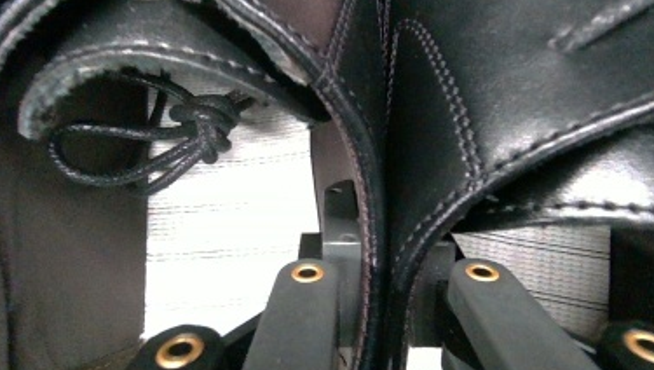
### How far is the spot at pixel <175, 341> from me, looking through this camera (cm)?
5.9 cm

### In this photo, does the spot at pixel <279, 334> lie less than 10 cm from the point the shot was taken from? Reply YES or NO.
YES

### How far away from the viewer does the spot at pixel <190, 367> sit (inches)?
2.1 in

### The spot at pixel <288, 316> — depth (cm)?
6.1 cm

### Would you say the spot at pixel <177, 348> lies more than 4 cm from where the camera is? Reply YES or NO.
YES

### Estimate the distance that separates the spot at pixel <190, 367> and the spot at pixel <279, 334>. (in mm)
13 mm

